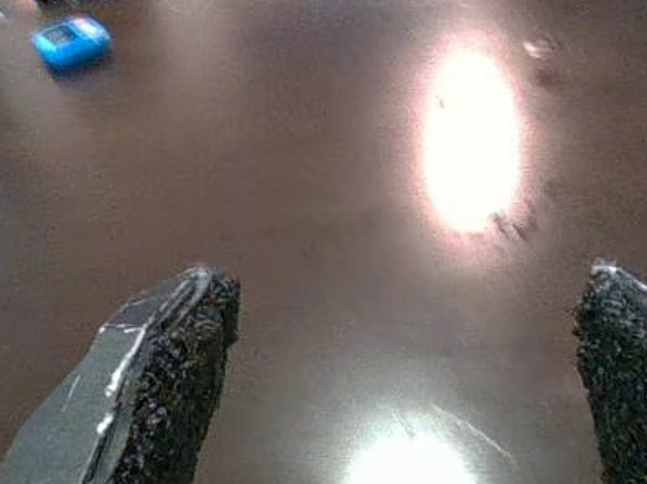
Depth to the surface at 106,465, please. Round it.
7 centimeters
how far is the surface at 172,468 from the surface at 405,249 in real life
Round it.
26 centimeters
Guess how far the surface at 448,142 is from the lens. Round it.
40 centimeters
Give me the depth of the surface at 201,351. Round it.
10 centimeters
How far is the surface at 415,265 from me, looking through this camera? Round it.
32 centimeters
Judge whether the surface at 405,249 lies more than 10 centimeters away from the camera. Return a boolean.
true
